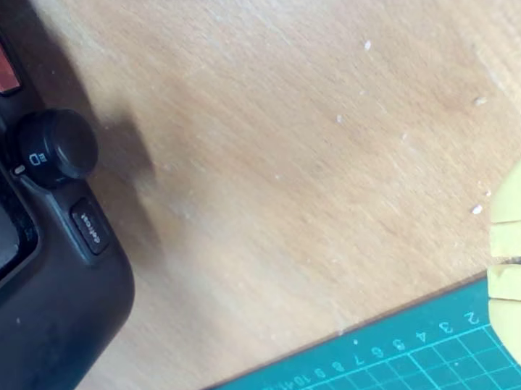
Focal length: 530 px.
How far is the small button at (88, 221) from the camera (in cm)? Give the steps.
Actual size ≈ 3.1 cm
Edges: (77, 202), (104, 248)
Size in the image = √((104 - 77)² + (248 - 202)²) = 53 px
Depth = focal length · actual size / size in the image = 530 · 3.1 / 53 = 31.0 cm
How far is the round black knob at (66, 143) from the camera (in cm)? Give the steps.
Actual size ≈ 4.0 cm
Edges: (20, 156), (94, 136)
Size in the image = √((94 - 20)² + (156 - 136)²) = 77 px
Depth = focal length · actual size / size in the image = 530 · 4.0 / 77 = 27.5 cm
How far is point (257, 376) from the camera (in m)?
0.390
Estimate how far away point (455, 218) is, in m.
0.275
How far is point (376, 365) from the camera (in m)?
0.341
